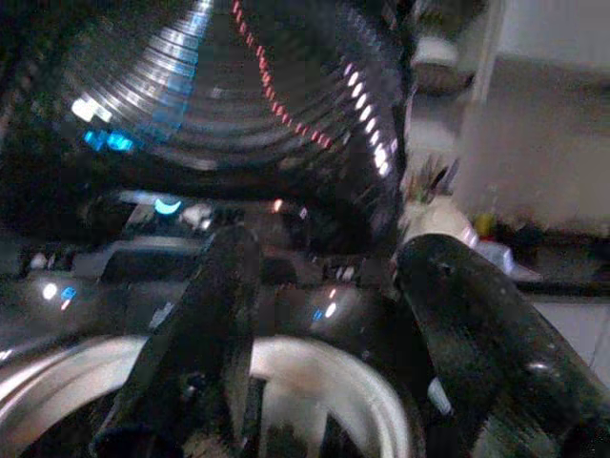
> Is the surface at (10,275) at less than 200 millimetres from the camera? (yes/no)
no
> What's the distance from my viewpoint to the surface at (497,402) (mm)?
63 millimetres from the camera.
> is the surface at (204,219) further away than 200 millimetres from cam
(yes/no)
yes
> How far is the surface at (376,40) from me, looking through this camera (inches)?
I'd say 17.2 inches.
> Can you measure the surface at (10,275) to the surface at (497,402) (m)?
Around 0.485 metres, point to point.
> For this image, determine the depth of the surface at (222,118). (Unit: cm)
The camera is 38.7 centimetres from the surface at (222,118).
